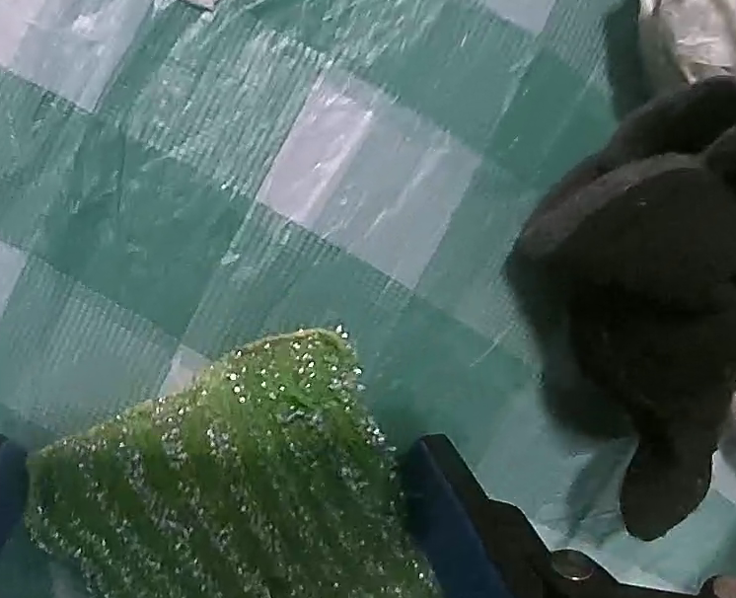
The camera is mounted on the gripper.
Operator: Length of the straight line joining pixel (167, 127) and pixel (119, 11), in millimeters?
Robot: 21mm
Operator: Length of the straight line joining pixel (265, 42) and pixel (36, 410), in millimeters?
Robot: 71mm
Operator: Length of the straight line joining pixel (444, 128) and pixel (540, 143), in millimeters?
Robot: 19mm
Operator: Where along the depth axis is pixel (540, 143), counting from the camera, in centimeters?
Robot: 10.3cm
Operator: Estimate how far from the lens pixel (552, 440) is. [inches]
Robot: 4.6in
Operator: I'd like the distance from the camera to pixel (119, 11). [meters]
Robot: 0.080m
